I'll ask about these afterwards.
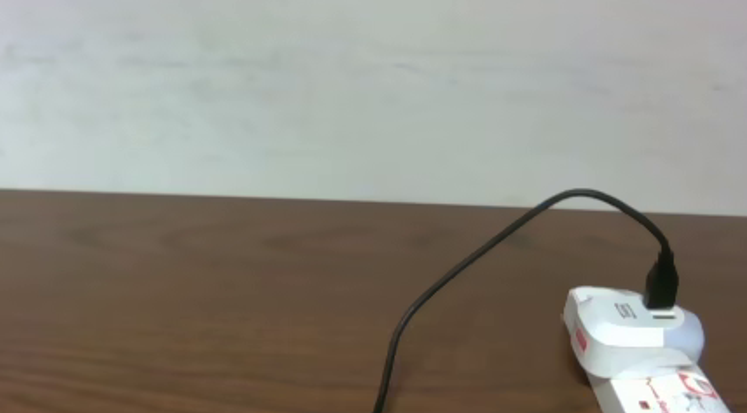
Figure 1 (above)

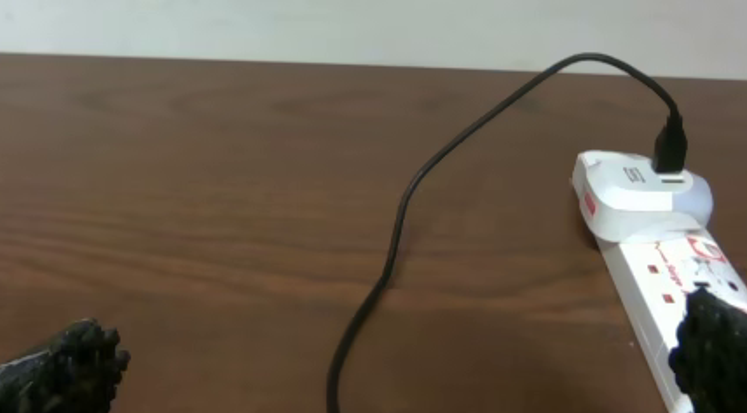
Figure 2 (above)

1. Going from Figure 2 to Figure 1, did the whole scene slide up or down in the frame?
down
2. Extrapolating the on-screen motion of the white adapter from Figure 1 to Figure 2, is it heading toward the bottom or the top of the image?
the top
